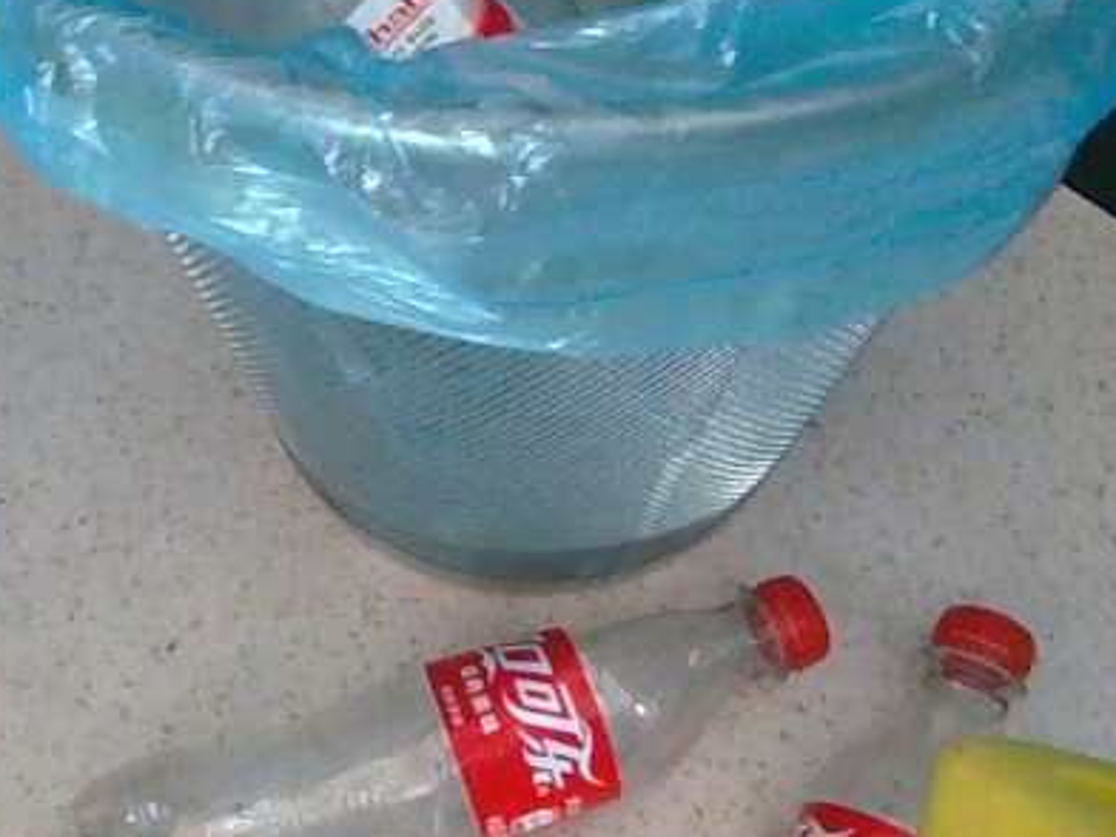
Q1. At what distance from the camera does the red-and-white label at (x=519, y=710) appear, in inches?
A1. about 13.0 inches

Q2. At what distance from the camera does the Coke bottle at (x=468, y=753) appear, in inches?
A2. about 12.8 inches

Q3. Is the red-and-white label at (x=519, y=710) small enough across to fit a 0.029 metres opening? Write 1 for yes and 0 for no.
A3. 0

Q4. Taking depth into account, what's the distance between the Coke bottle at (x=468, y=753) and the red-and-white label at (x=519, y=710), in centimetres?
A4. about 1.9 centimetres

